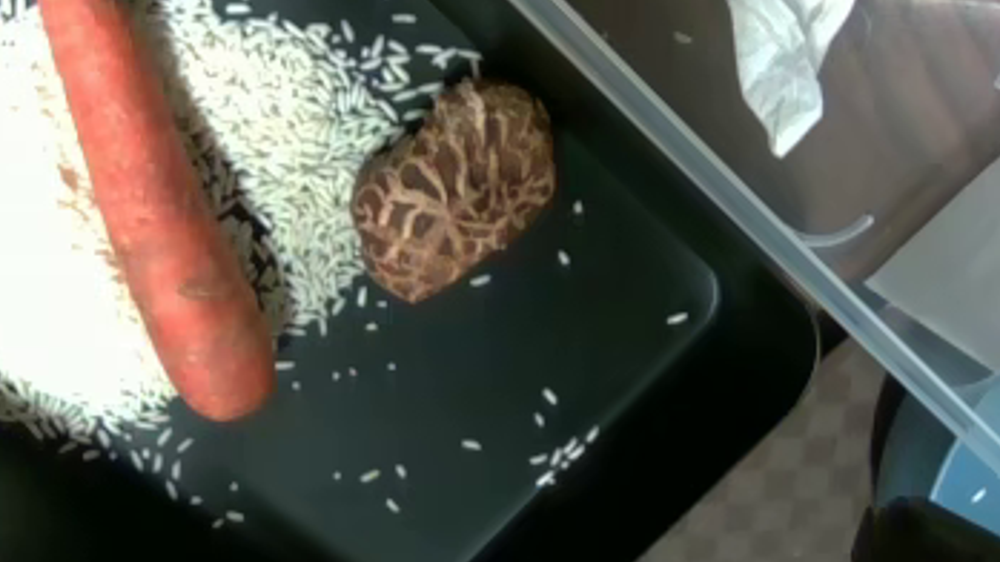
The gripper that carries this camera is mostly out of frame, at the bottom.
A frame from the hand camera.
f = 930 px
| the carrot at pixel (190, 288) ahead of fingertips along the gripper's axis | 5.0 in |
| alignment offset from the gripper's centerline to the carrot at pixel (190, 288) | 2.2 in left, then 1.7 in down |
